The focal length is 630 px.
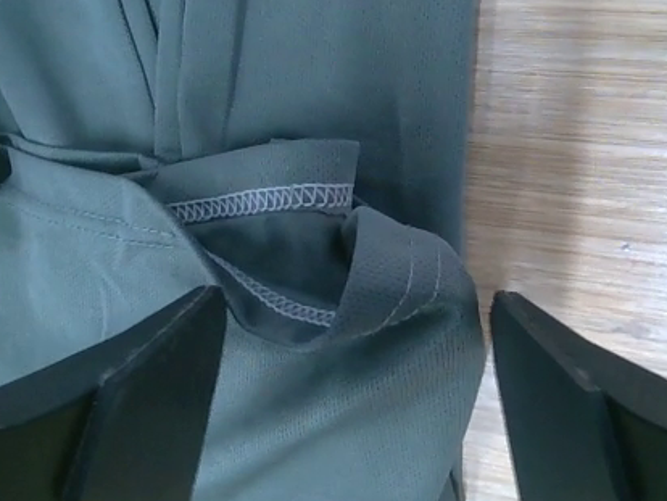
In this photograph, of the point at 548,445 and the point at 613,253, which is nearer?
the point at 548,445

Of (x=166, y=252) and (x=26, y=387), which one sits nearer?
(x=26, y=387)

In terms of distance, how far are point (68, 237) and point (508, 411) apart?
0.152m

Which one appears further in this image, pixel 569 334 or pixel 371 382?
pixel 371 382

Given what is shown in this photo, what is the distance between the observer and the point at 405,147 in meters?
0.182

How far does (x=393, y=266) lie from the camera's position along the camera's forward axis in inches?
5.70

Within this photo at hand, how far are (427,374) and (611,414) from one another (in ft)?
0.279

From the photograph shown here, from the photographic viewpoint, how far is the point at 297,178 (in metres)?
0.169

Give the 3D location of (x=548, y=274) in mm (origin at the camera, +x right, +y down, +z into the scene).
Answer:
(63, 7, 182)

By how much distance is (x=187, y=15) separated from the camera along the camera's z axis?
187 mm

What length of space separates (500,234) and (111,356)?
0.396 ft

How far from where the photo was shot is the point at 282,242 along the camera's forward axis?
175 mm

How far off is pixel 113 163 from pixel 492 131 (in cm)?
12.0

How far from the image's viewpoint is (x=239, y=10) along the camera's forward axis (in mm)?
186

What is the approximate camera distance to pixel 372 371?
16.3 centimetres

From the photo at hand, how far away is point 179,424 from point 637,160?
0.435 feet

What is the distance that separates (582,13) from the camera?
0.526 ft

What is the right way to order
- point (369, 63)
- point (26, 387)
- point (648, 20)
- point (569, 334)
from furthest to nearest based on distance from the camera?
point (369, 63) > point (648, 20) > point (569, 334) > point (26, 387)

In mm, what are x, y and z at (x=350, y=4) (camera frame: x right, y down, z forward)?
(5, -70, 176)

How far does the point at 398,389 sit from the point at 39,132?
0.486ft

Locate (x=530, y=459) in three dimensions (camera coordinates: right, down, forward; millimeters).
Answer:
(36, 38, 113)

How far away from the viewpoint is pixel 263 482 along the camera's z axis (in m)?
0.192

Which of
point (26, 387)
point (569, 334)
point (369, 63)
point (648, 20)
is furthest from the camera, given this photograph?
point (369, 63)
